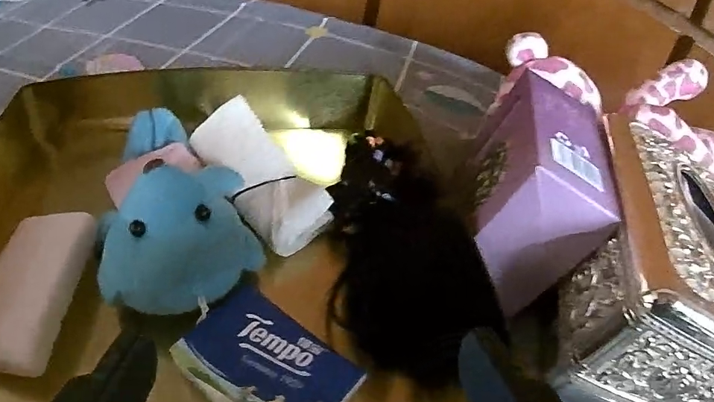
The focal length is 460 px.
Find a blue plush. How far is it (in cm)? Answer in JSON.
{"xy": [176, 245], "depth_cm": 20.2}
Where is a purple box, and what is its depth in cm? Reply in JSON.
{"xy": [544, 168], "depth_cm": 19.1}
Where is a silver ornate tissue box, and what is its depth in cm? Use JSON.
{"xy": [665, 323], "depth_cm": 15.2}
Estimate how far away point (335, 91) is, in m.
0.337
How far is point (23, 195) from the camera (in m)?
0.279
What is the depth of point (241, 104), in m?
0.288
